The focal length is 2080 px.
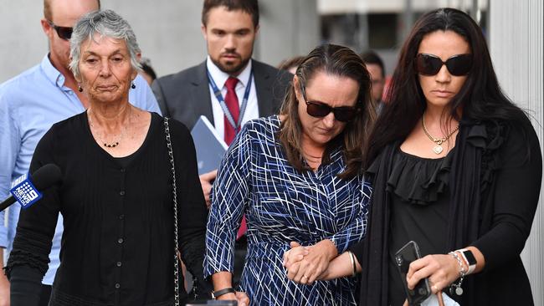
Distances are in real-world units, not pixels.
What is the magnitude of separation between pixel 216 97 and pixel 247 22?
2.31ft

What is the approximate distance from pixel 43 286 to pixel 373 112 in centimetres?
204

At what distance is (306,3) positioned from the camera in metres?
38.5

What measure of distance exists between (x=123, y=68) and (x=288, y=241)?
1.02m

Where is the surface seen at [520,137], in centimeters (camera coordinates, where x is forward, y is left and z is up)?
(796, -95, 6)

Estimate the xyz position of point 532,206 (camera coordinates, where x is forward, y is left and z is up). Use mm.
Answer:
(7926, -992, -202)

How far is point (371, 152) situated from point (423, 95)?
0.33 metres

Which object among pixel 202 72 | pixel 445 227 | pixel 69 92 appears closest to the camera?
pixel 445 227

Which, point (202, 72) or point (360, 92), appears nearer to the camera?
point (360, 92)

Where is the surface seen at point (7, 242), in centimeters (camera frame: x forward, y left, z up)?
(1037, 132, -44)

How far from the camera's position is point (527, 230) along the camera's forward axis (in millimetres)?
7855

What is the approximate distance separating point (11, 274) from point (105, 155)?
2.18ft

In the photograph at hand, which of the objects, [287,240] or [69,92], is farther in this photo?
[69,92]

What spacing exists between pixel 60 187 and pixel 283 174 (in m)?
0.96

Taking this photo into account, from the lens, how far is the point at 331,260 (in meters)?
8.58

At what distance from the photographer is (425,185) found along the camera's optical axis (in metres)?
8.09

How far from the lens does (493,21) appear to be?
47.4 ft

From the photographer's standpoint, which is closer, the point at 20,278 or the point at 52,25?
the point at 20,278

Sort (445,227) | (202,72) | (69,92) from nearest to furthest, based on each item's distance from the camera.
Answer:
(445,227)
(69,92)
(202,72)

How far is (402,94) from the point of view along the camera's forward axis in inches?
344

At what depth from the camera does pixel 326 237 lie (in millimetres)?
8836

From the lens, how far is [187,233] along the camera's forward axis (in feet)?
29.5

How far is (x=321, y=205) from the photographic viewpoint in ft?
28.8
